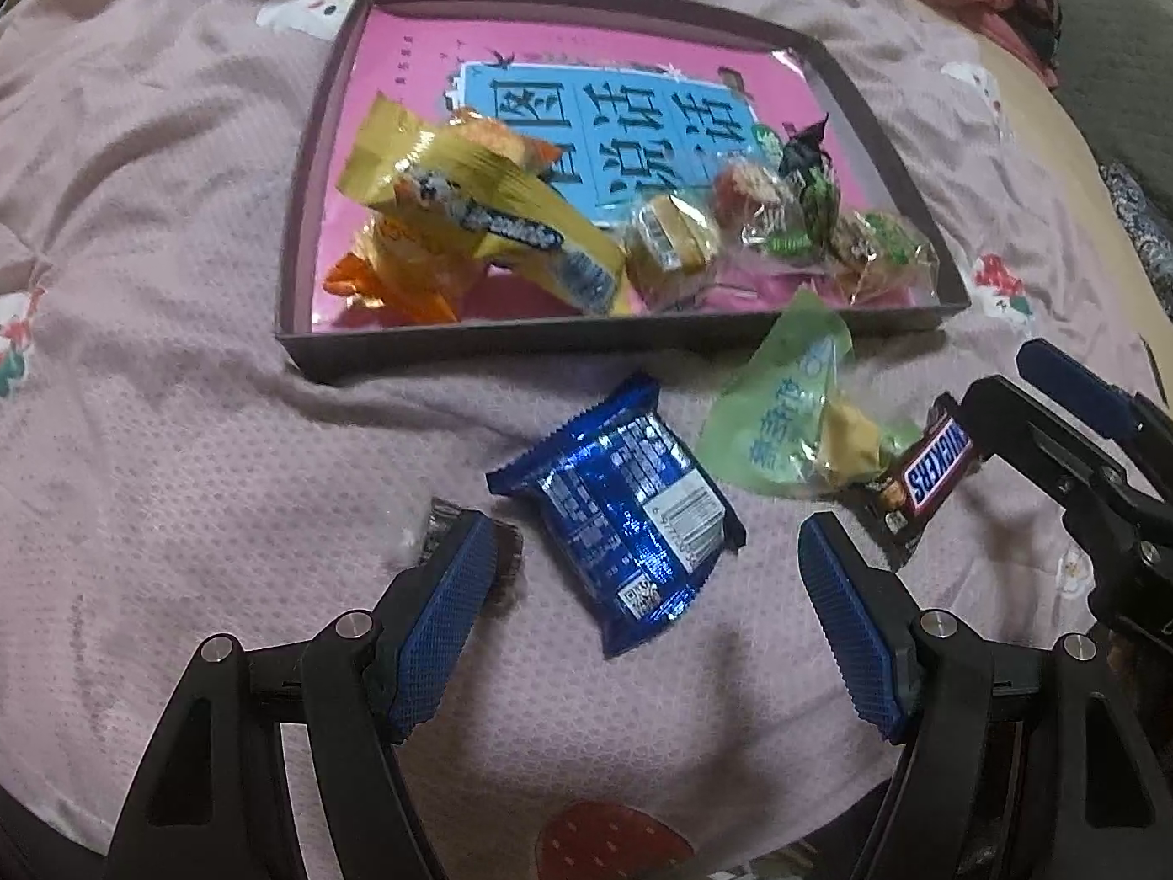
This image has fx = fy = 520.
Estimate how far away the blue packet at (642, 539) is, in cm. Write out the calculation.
True size: about 7.0 cm
Edges: (564, 424), (688, 607)
Size in pixels = sqrt((688 - 564)^2 + (607 - 424)^2) = 221 px
Distance from the camera = focal length * true size / size in pixels = 520 * 7.0 / 221 = 16.5 cm
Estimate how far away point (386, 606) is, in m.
0.08
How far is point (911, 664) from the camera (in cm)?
6.7
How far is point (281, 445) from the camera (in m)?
0.13
